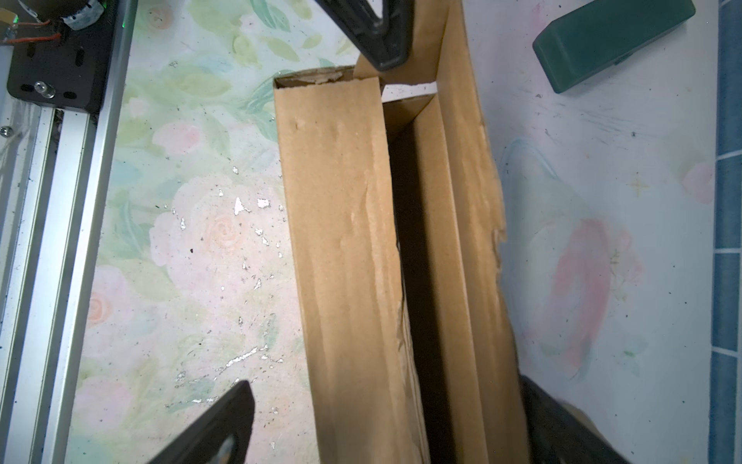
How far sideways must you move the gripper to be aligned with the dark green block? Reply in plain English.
The off-center distance of the dark green block from the gripper centerline is 25.4 cm to the right.
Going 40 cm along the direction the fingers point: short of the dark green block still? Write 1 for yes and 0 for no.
0
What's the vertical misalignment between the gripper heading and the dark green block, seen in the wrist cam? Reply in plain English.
In the gripper frame, the vertical correction needed to align with the dark green block is 15.1 cm up.
